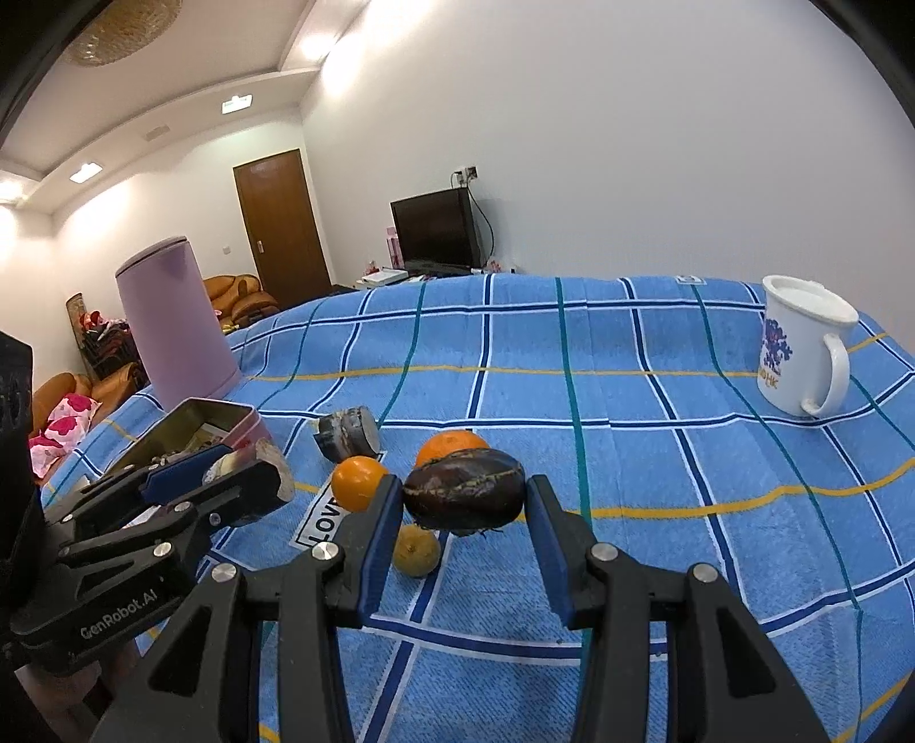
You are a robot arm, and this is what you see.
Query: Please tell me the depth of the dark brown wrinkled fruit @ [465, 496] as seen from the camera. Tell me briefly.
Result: Roughly 10.5 centimeters.
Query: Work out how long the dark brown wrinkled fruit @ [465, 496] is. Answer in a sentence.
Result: I'd say 4.0 centimeters.
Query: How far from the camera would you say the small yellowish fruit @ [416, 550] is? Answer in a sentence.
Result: It's 15.6 centimeters away.
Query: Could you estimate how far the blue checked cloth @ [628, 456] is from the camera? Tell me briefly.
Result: Roughly 20.3 centimeters.
